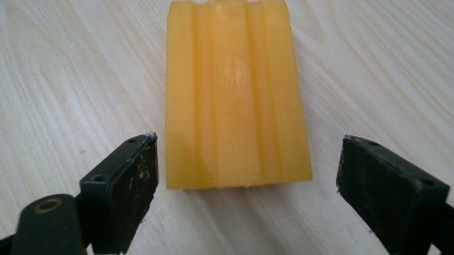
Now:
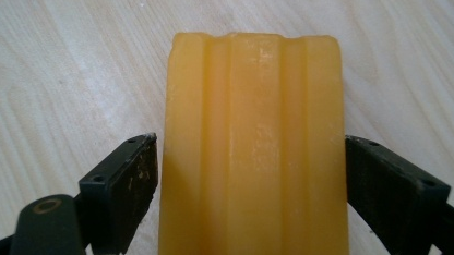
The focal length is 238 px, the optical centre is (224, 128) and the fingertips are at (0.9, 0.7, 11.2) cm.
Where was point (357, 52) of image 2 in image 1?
[302, 13]
